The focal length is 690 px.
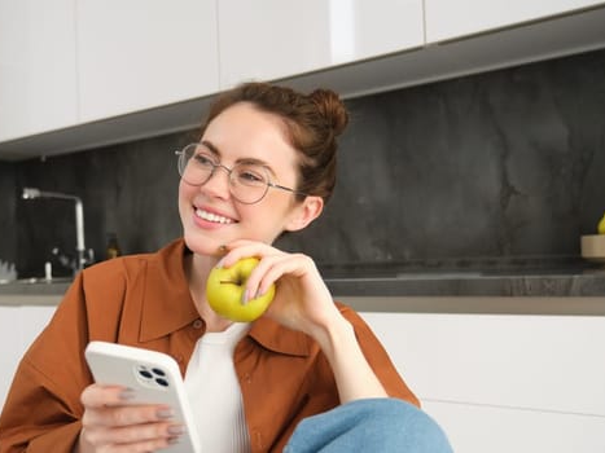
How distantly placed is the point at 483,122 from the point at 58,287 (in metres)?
1.39

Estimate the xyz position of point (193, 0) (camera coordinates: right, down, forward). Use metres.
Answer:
(-0.34, -0.71, 2.13)

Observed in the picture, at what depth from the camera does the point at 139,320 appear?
1.05m

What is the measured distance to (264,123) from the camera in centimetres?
106

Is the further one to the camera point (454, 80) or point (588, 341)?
point (454, 80)

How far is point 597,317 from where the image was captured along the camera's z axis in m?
1.43

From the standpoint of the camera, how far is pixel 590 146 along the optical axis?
79.1 inches

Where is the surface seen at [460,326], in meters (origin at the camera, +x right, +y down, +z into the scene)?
(0.34, 0.22, 1.54)

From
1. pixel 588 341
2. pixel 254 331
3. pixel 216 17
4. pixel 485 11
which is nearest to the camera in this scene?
pixel 254 331

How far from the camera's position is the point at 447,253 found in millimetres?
2183

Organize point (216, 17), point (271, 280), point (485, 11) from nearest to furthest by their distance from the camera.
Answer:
1. point (271, 280)
2. point (485, 11)
3. point (216, 17)

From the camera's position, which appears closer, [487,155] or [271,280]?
[271,280]

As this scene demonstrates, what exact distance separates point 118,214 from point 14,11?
2.96 feet

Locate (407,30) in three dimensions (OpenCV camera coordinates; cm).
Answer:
(27, -51, 182)

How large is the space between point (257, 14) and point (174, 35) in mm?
323

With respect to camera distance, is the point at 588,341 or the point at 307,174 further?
the point at 588,341

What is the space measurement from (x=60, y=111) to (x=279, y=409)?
5.98ft

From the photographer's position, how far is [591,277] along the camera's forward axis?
1.43 metres

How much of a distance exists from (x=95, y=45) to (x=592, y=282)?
175cm

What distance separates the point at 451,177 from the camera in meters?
2.17

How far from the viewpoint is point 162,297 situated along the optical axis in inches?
42.1

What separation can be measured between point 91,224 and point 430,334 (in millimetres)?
1811

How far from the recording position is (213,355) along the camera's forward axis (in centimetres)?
105
